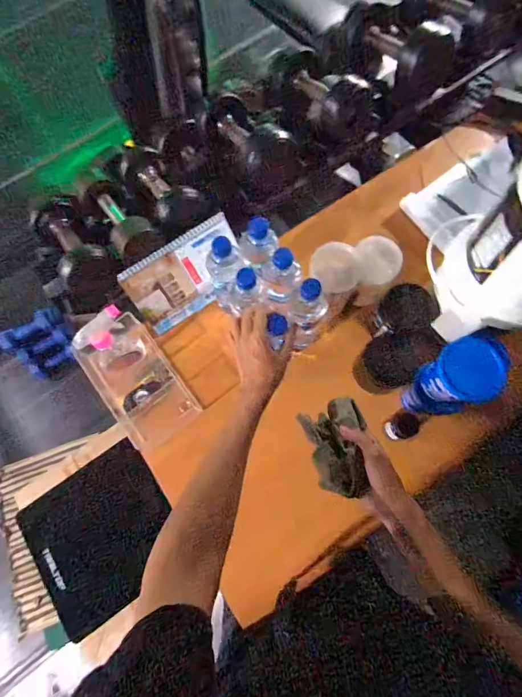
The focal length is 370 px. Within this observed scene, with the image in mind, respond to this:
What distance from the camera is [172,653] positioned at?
349 millimetres

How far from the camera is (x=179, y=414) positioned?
744 millimetres

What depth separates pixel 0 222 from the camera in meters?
1.497

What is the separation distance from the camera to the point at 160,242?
0.734m

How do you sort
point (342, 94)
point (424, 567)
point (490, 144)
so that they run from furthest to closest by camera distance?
point (490, 144), point (342, 94), point (424, 567)

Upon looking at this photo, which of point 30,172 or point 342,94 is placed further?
point 30,172

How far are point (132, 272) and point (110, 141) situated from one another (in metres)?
1.487

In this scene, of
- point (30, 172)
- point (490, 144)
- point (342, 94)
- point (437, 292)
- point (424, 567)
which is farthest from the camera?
point (30, 172)

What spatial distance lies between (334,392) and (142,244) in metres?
0.480

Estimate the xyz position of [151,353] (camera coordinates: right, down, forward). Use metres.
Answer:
(-0.225, 0.011, 0.767)

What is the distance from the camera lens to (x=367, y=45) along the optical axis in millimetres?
971

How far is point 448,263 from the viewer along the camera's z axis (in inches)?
24.20

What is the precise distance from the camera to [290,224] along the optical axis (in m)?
0.994

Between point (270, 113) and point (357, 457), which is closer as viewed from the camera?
point (357, 457)

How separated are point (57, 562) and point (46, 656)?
107.5cm

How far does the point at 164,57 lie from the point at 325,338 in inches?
37.07

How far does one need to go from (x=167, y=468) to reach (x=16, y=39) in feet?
7.787

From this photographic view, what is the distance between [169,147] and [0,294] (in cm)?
96.2

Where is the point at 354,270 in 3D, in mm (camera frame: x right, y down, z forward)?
(173, -145, 688)

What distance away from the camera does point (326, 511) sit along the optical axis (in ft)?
2.312

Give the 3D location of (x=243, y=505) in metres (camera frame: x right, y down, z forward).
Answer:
(-0.034, 0.294, 0.698)

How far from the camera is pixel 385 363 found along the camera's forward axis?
72.5 cm
